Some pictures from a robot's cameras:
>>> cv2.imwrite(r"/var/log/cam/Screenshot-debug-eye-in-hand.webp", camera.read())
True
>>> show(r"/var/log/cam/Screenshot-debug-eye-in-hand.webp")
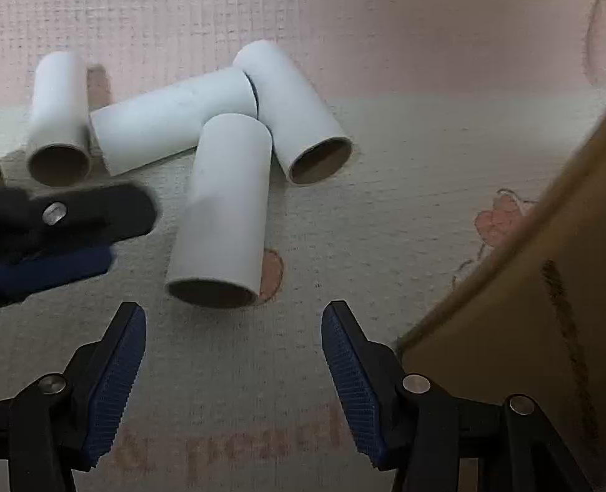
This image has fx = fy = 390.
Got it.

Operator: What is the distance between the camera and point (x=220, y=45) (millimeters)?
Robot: 275
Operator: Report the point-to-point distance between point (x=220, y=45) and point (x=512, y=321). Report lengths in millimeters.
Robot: 284
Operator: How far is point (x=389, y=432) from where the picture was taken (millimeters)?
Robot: 75
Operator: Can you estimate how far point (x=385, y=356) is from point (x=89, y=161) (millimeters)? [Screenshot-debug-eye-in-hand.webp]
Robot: 200
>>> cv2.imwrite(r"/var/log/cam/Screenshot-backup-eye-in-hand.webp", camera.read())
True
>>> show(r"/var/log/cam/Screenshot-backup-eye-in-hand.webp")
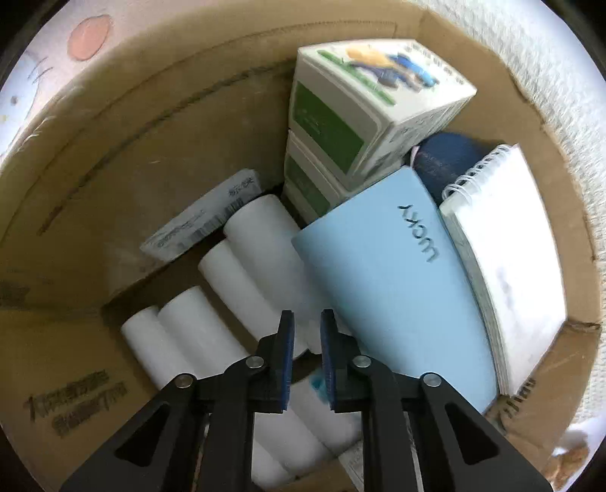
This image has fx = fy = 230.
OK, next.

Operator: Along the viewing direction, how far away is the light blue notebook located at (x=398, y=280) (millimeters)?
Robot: 94
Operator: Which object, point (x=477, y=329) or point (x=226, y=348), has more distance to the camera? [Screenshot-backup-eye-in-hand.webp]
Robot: point (x=226, y=348)
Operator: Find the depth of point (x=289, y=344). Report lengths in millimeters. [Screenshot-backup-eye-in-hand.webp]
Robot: 90
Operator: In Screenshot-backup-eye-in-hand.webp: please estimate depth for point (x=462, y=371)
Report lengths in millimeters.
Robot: 95
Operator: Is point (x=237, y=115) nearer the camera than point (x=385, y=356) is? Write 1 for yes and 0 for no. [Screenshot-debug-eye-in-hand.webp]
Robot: 0
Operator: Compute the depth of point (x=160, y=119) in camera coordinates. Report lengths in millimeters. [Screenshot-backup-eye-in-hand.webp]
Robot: 65
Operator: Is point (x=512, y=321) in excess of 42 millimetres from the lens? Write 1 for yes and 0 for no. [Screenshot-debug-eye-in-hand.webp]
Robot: 1
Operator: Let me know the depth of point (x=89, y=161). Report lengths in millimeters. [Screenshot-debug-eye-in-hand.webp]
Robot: 202
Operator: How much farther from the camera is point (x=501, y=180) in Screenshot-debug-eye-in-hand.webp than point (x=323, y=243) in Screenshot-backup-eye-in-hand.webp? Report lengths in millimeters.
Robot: 172
